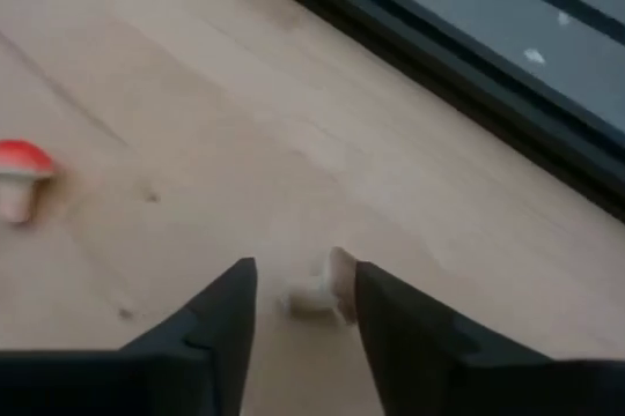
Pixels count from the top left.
[INFO] alignment offset from the gripper axis to the red-capped mushroom at (13, 160) (mm; count right and up as positive): (-119, 21)
[INFO] the red-capped mushroom at (13, 160) along-axis offset from fingertips (mm): 55
